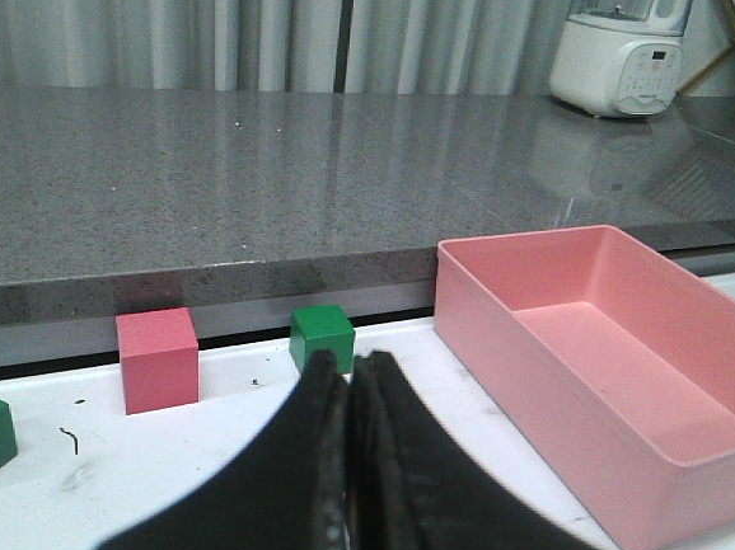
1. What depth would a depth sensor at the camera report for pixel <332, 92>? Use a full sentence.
Pixel <332, 92> is at a depth of 47.2 inches.
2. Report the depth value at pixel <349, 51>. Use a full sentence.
Seen from the camera, pixel <349, 51> lies at a depth of 46.0 inches.
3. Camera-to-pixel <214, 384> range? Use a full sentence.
The scene depth at pixel <214, 384> is 22.3 inches.
